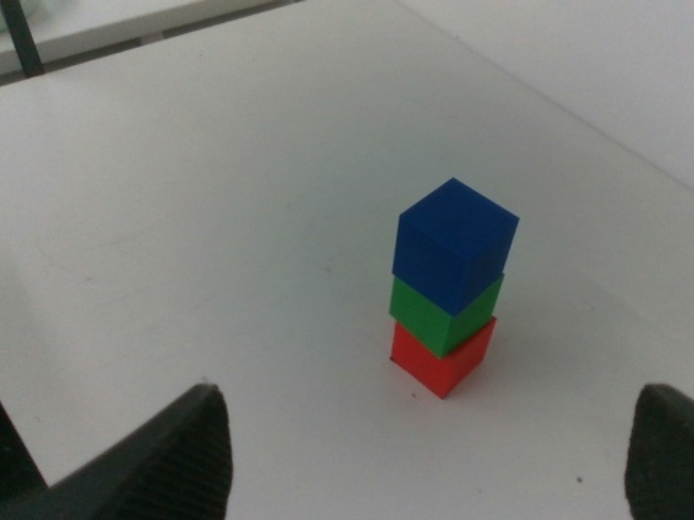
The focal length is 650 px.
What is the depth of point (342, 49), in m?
0.76
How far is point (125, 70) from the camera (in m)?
0.68
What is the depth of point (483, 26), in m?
0.76
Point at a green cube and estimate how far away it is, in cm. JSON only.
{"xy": [439, 328], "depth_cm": 40.1}
